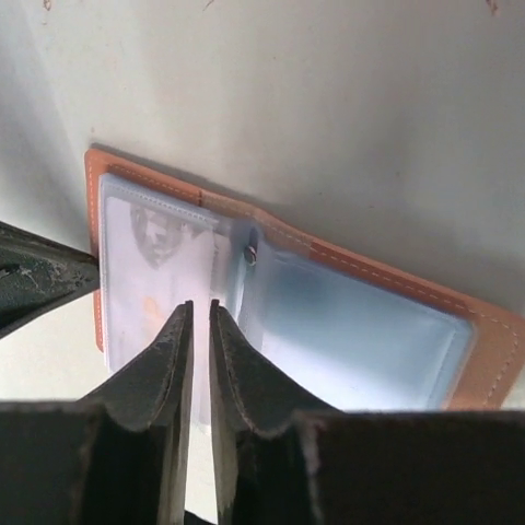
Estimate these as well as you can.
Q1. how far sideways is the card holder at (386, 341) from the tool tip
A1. Right by 54mm.

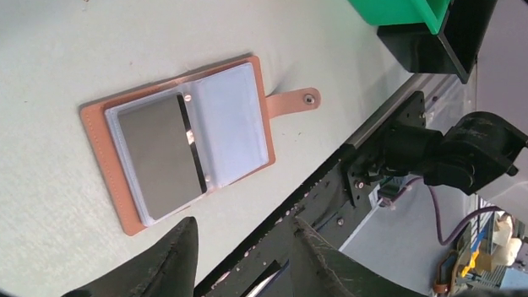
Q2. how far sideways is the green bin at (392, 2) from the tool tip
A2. Right by 148mm.

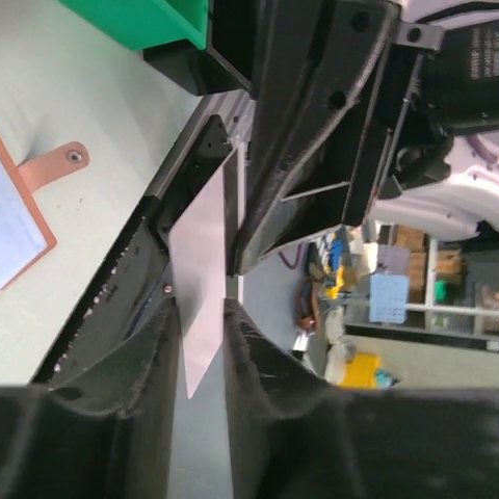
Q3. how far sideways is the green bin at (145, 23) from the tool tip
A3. Left by 47mm.

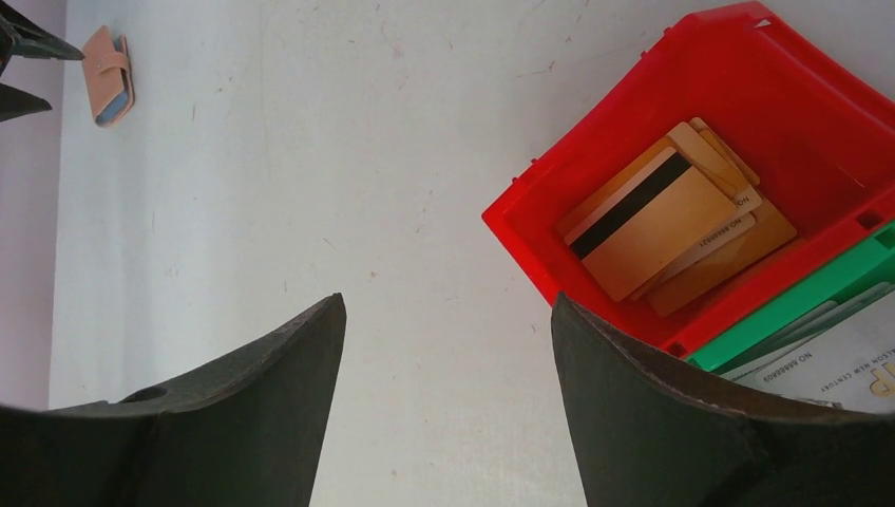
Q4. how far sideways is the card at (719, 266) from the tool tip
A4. Right by 157mm.

